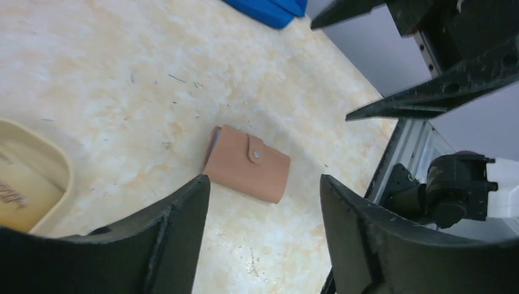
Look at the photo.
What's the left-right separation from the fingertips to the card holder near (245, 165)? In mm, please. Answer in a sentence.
The side offset from the fingertips to the card holder near (245, 165) works out to 23 mm left.
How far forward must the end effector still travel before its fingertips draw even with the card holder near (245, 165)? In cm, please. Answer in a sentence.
The along-axis distance from the fingertips to the card holder near (245, 165) works out to 11.2 cm.
